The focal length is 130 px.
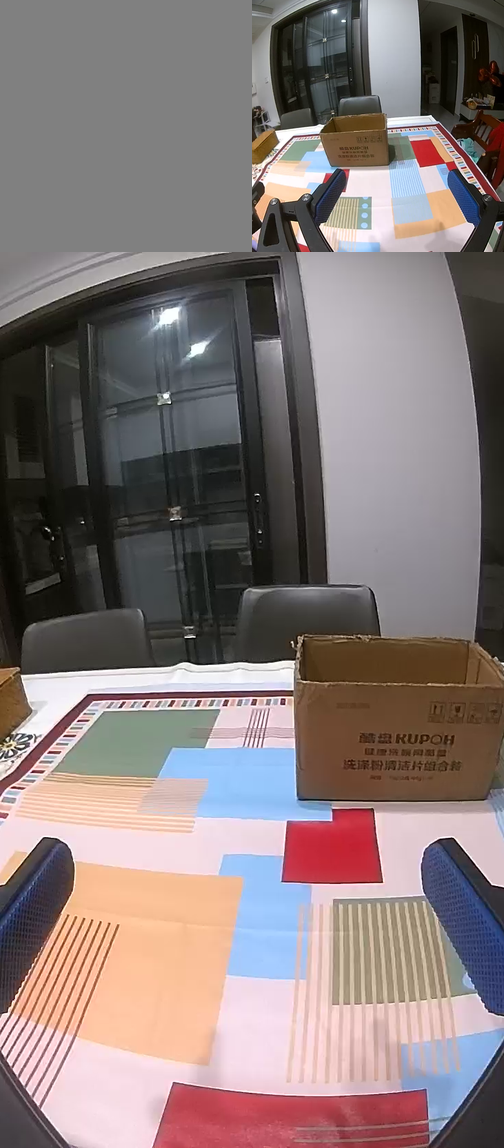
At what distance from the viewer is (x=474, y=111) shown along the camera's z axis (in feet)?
6.116

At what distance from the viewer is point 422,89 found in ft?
11.398

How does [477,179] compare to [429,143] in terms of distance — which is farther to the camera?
[429,143]

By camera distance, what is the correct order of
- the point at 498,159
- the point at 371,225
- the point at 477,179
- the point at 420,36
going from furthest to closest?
the point at 420,36 > the point at 498,159 > the point at 477,179 > the point at 371,225

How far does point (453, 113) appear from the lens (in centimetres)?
268.8

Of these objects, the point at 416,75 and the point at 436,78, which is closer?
the point at 416,75

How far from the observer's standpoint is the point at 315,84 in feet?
5.338

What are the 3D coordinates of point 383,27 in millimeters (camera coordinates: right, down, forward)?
(14, -1122, 1197)

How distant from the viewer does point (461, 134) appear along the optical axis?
0.785 m

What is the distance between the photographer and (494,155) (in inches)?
18.50

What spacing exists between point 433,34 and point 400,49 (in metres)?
2.770

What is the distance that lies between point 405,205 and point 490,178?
2.046 feet

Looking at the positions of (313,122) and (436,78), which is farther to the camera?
(436,78)

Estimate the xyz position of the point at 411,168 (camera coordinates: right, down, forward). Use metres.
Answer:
(0.115, 0.148, 0.436)

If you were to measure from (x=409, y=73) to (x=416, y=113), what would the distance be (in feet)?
1.655

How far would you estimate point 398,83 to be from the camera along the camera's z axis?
4.843ft

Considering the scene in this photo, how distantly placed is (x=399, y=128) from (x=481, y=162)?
48.5 centimetres

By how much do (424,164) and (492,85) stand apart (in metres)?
2.639

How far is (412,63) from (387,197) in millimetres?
1429

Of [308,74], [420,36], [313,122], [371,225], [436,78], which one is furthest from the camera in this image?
[436,78]

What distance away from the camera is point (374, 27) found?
120.4cm

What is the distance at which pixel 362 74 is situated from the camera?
151.0 cm

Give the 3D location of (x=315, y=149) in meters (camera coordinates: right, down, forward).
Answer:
(-0.322, 0.116, 0.613)
